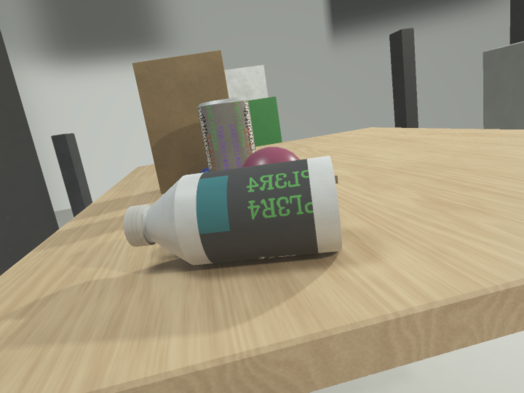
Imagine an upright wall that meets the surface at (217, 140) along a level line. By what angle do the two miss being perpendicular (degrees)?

90°.

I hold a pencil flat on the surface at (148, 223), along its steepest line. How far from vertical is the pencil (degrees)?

17°.

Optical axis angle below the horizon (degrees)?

13°.

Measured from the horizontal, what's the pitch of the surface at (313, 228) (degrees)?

80°.

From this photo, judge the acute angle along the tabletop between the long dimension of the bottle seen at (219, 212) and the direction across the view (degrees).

6°.

